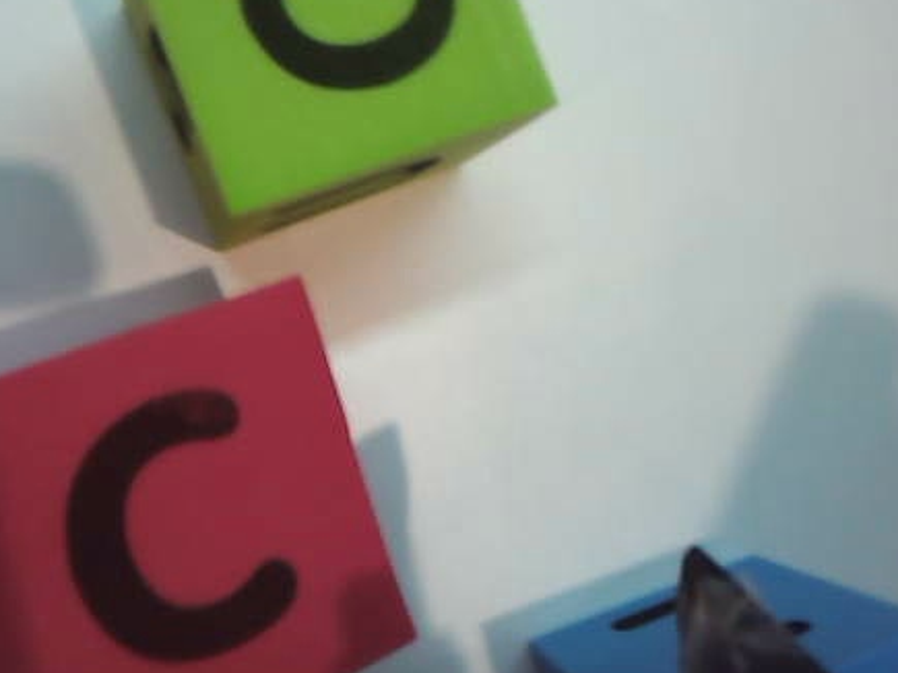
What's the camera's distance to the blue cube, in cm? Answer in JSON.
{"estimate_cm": 13.8}
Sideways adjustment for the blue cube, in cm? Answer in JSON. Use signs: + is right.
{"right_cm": 8.1}
